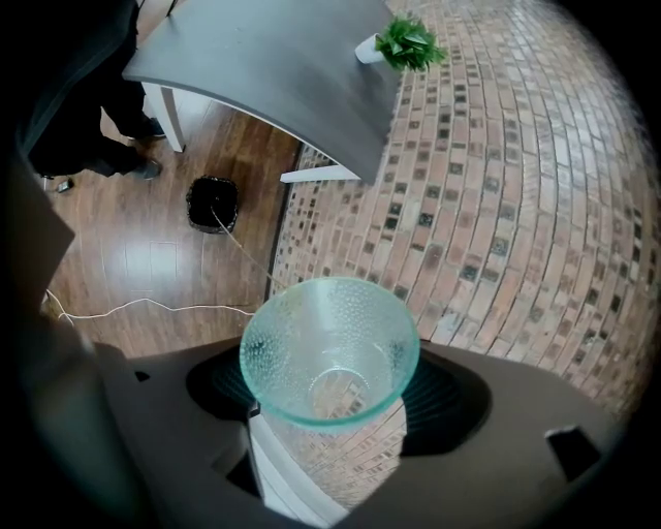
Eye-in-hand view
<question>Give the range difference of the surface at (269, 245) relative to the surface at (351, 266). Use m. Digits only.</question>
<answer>0.492</answer>
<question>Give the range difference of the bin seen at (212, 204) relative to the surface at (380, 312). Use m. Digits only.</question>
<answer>0.622</answer>
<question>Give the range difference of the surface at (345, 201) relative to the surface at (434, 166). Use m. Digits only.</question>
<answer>0.265</answer>
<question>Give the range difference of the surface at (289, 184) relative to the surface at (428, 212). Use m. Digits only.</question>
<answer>0.607</answer>
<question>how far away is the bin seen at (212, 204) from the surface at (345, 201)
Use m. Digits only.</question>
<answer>0.716</answer>
